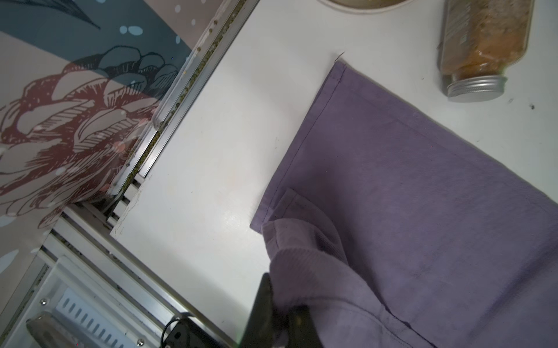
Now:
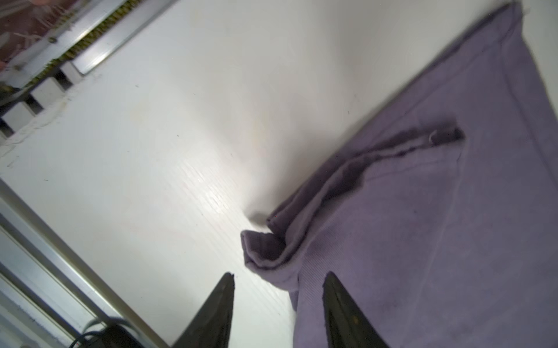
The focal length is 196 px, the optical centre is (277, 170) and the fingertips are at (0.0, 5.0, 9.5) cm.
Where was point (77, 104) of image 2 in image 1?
[144, 193]
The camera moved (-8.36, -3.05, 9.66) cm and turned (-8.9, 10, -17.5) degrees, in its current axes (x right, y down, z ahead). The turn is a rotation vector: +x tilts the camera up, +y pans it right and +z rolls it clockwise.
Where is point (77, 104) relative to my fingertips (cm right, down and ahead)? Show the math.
Same point in image 1: (144, 193)
Lens distortion: small, but non-square pixels can throw off triangulation
Depth by eye ≈ 13.3 cm
Right of the camera ≈ -13.7 cm
Down from the camera ≈ -4.2 cm
Offset = (right, down, depth) − fingertips = (-13.7, -4.2, 13.3) − (0.0, 5.0, 9.5) = (-13.7, -9.2, 3.8) cm
Between the fingers? no
